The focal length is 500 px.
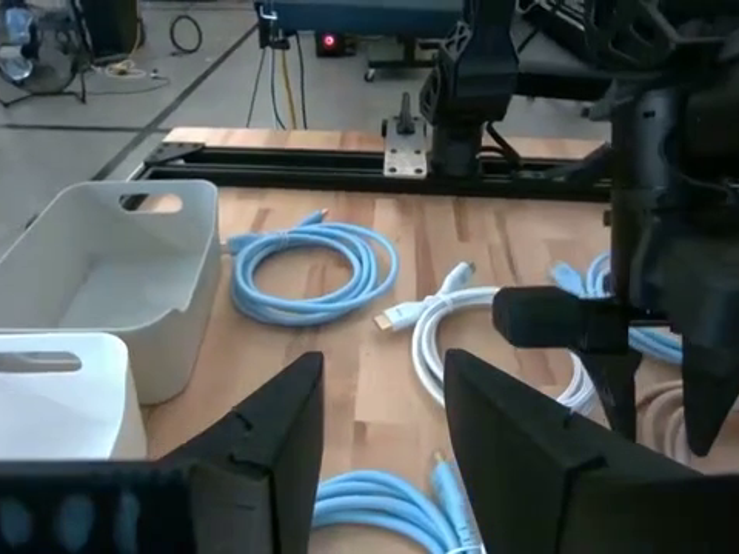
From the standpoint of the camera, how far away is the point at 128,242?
44.1 centimetres

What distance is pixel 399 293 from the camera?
443mm

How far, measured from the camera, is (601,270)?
45.6 centimetres

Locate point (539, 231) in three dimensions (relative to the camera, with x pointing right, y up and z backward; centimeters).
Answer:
(17.5, 4.7, -52.8)

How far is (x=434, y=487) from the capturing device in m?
0.290

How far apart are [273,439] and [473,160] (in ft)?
1.775

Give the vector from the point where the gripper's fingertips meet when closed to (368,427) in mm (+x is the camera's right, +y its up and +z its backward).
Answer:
(-4, -79, -222)

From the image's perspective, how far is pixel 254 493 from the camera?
54mm

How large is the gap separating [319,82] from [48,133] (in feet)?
5.521

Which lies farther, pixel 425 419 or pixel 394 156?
pixel 394 156

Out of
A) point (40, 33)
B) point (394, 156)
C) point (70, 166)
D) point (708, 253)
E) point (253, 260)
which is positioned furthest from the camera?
point (40, 33)

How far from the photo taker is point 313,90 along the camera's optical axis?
126.31 inches

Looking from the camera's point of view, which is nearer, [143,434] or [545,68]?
[143,434]

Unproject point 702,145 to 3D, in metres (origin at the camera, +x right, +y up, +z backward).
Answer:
(0.155, 0.061, -0.242)

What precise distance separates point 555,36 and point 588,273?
61.5 cm

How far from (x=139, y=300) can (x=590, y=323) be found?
1.120ft

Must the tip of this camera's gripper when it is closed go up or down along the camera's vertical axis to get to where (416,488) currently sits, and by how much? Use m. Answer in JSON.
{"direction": "down", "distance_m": 0.099}

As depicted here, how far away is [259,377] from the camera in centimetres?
36.0

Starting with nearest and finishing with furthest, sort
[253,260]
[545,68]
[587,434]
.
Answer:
[587,434] → [253,260] → [545,68]

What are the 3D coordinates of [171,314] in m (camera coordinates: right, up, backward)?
(-0.123, -0.023, -0.301)

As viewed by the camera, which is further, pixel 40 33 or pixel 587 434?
pixel 40 33

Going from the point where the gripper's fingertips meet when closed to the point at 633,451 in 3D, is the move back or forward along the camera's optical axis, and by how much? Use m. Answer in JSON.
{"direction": "back", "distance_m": 0.045}

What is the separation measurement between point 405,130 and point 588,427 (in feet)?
2.062

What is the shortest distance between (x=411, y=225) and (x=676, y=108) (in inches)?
11.87

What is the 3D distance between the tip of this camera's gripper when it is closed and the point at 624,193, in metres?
0.216

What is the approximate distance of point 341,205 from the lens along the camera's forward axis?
55.9cm

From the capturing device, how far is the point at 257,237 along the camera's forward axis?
0.467m
